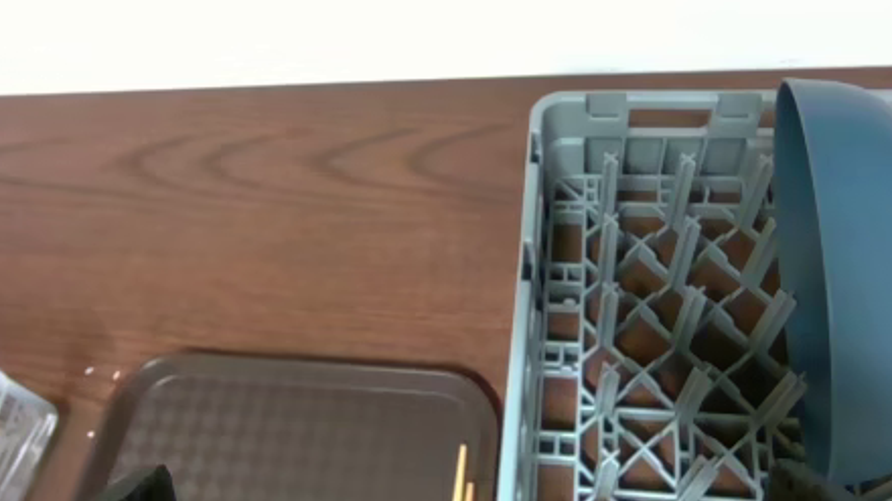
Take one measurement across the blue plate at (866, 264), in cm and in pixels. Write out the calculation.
Physical size ~ 16.2 cm
Edges: (849, 87), (884, 472)
Size in the image = sqrt((884 - 849)**2 + (472 - 87)**2) = 387 px
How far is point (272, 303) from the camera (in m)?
0.545
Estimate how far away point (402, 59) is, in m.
0.641
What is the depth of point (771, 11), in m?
0.559
